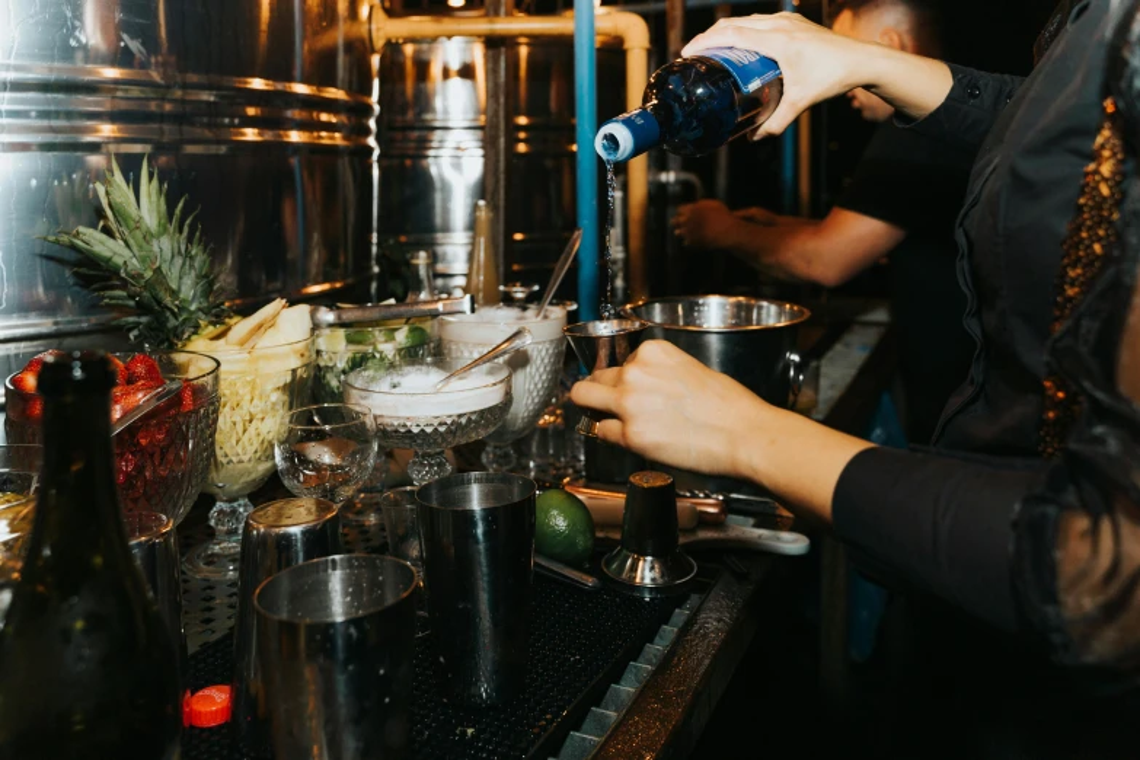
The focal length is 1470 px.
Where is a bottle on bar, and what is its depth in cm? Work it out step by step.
Location: (696, 105)
Endpoints: (594, 149), (779, 70)
Apparent size = sqrt((779 - 594)**2 + (149 - 70)**2) = 201 px
True size ~ 17.8 cm
Depth = focal length * true size / apparent size = 1470 * 17.8 / 201 = 130.2 cm
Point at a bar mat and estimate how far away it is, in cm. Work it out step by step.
Location: (519, 727)
Endpoints: (182, 744), (685, 596)
Apparent size = sqrt((685 - 182)**2 + (744 - 596)**2) = 524 px
True size ~ 40.7 cm
Depth = focal length * true size / apparent size = 1470 * 40.7 / 524 = 114.2 cm
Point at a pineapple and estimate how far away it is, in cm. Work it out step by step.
Location: (149, 262)
Endpoints: (99, 182), (192, 335)
Apparent size = sqrt((192 - 99)**2 + (335 - 182)**2) = 179 px
True size ~ 17.1 cm
Depth = focal length * true size / apparent size = 1470 * 17.1 / 179 = 140.4 cm
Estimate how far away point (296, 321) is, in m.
1.406
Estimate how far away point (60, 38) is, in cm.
142.0
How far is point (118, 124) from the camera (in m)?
1.479
